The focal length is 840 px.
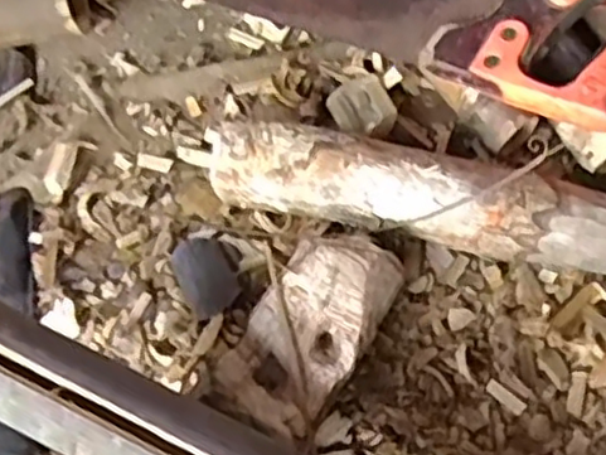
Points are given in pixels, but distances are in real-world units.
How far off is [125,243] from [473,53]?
0.931ft

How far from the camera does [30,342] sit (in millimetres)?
485

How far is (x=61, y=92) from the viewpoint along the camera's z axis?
0.679 metres

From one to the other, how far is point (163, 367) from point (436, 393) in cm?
18.1

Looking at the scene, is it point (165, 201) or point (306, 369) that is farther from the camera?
point (165, 201)

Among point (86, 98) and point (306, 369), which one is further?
point (86, 98)

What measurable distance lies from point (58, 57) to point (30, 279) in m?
0.193

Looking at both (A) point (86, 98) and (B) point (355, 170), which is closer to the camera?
(B) point (355, 170)

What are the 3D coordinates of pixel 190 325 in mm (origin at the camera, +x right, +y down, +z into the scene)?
(-75, 66, 584)

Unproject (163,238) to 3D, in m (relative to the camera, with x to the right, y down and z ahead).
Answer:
(-0.098, 0.008, 0.611)

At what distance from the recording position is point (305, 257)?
0.541 meters

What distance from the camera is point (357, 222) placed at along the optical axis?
571mm

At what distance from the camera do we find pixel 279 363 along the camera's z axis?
0.532m

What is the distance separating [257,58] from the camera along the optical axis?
659 mm

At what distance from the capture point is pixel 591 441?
0.532 metres

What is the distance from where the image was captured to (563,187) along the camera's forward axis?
1.791ft

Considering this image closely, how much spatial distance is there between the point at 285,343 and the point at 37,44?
341mm

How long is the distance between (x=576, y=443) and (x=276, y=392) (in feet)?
0.637

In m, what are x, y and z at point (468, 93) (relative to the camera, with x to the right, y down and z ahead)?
(0.120, -0.097, 0.600)

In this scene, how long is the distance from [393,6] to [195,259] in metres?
0.236

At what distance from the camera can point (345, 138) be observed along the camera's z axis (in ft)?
1.868
